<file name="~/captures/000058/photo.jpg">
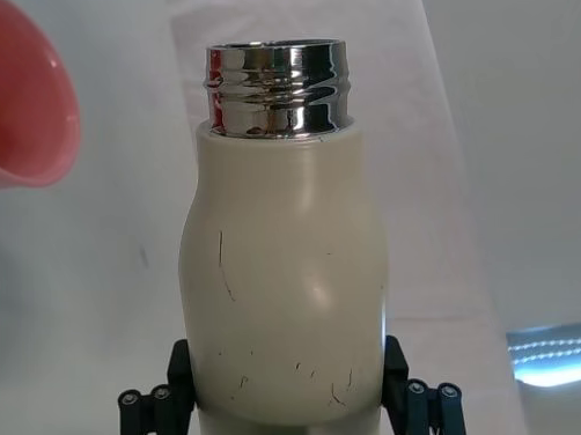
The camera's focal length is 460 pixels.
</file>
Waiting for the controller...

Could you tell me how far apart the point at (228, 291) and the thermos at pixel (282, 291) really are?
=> 0.6 inches.
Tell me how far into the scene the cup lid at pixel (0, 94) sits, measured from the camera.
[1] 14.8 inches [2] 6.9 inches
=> [2]
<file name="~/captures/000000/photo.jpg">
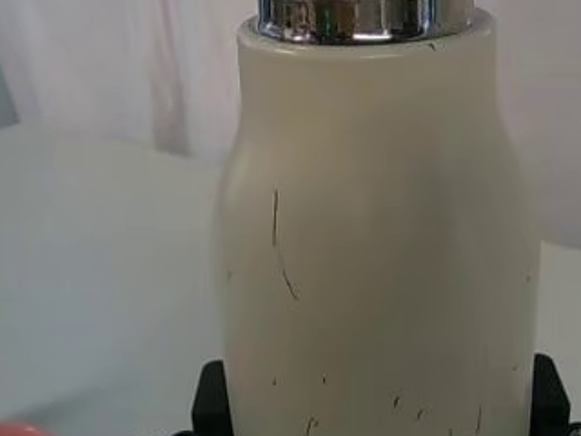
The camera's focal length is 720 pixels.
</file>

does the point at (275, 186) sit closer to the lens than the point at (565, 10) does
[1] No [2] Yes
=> [2]
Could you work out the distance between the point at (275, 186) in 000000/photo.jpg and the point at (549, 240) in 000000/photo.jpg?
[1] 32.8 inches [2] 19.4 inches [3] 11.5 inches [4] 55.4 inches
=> [2]
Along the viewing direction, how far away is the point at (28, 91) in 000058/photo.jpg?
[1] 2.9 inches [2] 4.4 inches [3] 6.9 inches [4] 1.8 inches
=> [3]
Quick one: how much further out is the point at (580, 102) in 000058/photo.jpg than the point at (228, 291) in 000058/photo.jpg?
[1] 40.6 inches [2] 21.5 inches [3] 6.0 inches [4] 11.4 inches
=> [2]
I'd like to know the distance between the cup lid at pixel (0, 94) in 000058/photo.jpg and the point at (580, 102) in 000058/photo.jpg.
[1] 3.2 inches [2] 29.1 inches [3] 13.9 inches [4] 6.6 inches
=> [2]
